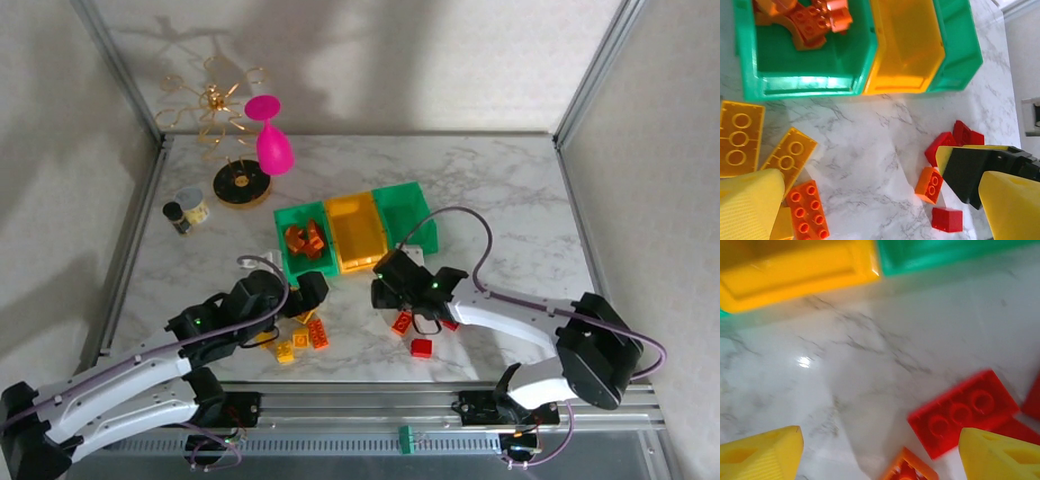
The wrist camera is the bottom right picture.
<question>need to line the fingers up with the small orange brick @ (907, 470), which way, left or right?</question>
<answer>right</answer>
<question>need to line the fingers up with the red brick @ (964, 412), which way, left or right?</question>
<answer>right</answer>
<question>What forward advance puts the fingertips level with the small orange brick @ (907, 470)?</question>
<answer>21 millimetres</answer>
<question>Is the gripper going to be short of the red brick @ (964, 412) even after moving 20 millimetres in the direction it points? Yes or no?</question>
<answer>yes</answer>
